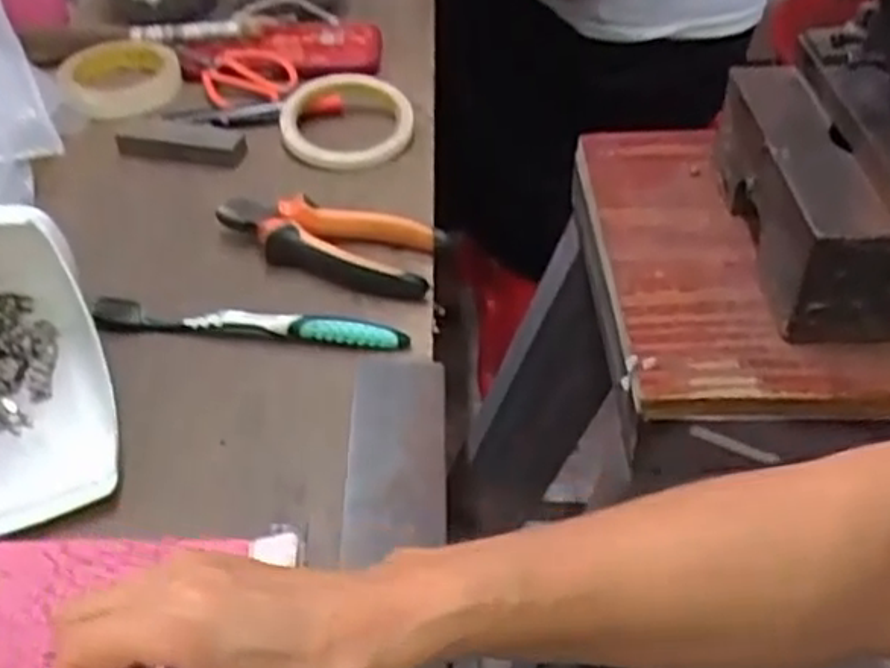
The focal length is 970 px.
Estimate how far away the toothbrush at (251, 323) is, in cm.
56.0
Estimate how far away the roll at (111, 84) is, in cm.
79.5
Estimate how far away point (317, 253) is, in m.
0.60
